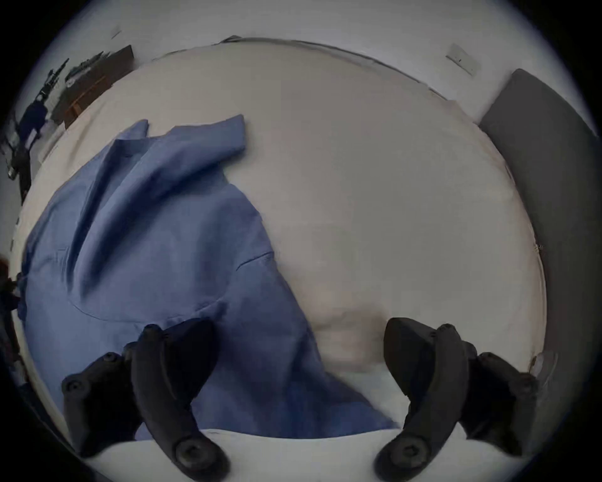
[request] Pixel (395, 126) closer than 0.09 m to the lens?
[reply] No.
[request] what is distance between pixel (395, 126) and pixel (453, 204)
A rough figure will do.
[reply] 0.12 m.
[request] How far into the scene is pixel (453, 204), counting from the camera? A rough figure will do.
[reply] 0.14 m.
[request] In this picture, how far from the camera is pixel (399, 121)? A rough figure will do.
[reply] 0.18 m.
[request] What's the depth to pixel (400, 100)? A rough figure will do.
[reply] 0.22 m.
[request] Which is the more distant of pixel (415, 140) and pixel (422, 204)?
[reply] Pixel (415, 140).
